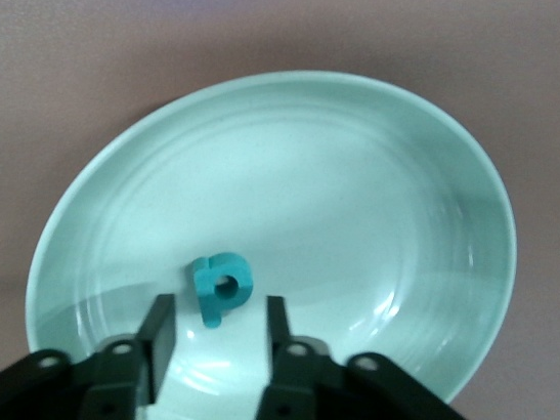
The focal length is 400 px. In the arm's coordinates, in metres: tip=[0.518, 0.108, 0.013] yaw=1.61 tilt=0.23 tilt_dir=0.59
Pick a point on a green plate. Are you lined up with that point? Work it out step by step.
Green plate: pixel (328, 164)
Where the gripper would land: (221, 310)
Error right in the image ≈ 0.046 m
Error up in the image ≈ 0.061 m
Image right, in the arm's axes = (cos(yaw), sin(yaw)) = (cos(1.61), sin(1.61)) = (-0.039, 0.999)
Image up, in the arm's axes = (-sin(yaw), cos(yaw)) = (-0.999, -0.039)
Move = error right × image right + error up × image up = 0.046 × (-0.039, 0.999) + 0.061 × (-0.999, -0.039) = (-0.063, 0.044) m
Target = tip + move = (0.518, 0.108) + (-0.063, 0.044) = (0.455, 0.152) m
Length of the move = √((-0.063)² + 0.044²) = 0.077 m
Lined up (within 0.02 m)? 0.077 ≥ 0.02, so no
